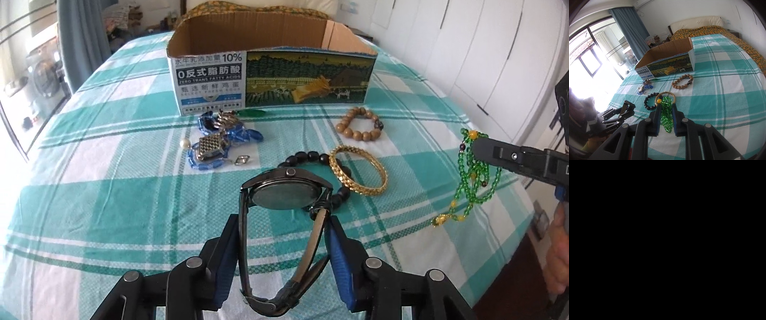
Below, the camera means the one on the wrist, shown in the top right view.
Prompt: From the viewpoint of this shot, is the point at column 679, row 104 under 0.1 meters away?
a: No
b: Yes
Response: a

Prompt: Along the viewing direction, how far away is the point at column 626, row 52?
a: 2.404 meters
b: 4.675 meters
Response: a

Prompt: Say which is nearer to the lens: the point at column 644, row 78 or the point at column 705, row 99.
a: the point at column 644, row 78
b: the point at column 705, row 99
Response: b

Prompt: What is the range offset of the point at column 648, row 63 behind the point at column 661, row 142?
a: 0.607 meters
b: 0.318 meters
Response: b

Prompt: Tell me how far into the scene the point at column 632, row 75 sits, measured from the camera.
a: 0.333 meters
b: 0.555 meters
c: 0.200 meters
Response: b

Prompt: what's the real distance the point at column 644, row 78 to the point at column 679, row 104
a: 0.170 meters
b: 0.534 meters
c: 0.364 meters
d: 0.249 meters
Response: d

